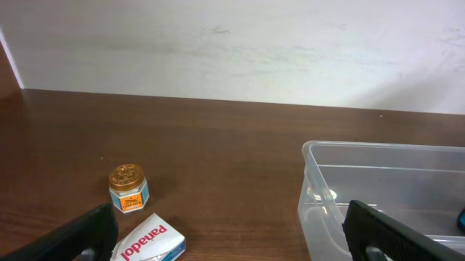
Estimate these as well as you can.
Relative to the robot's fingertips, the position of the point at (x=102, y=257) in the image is lower.
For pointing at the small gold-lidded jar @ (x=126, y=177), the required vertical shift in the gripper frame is down.
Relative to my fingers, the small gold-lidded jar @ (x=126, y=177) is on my left.
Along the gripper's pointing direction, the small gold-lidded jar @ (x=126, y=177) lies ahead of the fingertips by 6.0 inches.
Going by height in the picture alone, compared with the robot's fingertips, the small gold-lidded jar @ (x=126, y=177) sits higher.
